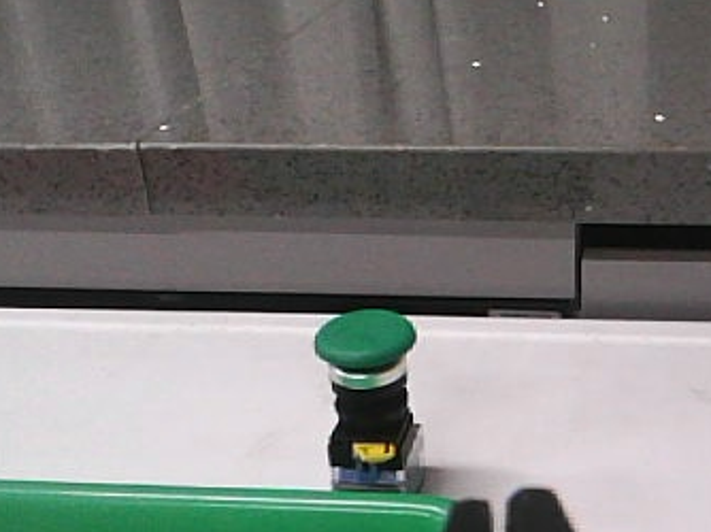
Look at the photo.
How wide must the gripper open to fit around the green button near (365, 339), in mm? That'd be about 37 millimetres.
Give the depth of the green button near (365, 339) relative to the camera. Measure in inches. It's roughly 15.2 inches from the lens.
